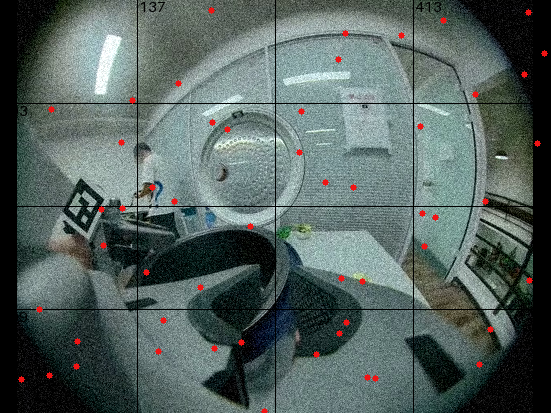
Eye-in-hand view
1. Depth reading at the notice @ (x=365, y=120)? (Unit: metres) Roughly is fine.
The notice @ (x=365, y=120) appears at a camera distance of 0.61 m.
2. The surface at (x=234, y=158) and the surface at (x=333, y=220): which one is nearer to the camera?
Of the two, the surface at (x=234, y=158) and the surface at (x=333, y=220), the one nearest the camera is the surface at (x=234, y=158).
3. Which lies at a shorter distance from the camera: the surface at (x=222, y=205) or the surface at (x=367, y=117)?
Looking at the surface at (x=222, y=205) and the surface at (x=367, y=117), the camera sits closer to the surface at (x=222, y=205).
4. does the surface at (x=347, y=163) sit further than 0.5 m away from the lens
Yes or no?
Yes
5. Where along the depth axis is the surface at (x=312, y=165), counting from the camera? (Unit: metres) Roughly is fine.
The image puts the surface at (x=312, y=165) at a depth of 0.84 m.
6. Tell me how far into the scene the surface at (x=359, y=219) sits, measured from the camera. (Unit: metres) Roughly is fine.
From the viewpoint of this photo, the surface at (x=359, y=219) is 0.80 m away.
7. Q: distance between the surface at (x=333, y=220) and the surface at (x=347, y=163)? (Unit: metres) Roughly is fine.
The surface at (x=347, y=163) lies at a distance from the surface at (x=333, y=220) of about 0.43 m.
